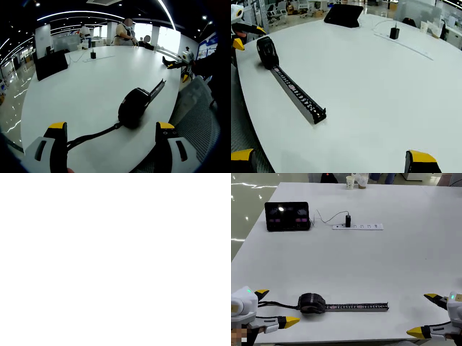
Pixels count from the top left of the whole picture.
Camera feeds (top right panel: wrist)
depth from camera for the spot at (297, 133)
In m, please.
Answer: 0.183
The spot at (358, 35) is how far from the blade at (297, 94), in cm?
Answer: 40.6
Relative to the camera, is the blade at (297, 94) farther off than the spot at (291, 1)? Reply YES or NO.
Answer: NO
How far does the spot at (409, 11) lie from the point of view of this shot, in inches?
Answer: 38.6
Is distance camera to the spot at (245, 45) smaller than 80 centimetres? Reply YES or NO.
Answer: YES
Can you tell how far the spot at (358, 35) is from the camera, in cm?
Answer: 53.4
